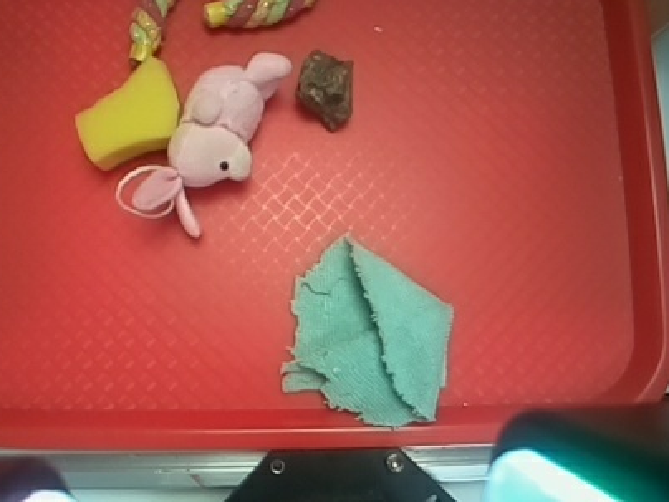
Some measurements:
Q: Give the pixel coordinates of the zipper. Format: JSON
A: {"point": null}
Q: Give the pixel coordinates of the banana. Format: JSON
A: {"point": null}
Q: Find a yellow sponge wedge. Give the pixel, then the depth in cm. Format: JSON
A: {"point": [129, 120], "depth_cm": 26.9}
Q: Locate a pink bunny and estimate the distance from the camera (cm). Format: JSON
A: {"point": [217, 138], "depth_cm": 26.4}
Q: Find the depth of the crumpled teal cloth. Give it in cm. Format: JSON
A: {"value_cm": 28.0}
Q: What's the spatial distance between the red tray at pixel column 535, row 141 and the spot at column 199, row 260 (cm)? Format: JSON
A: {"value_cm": 20.0}
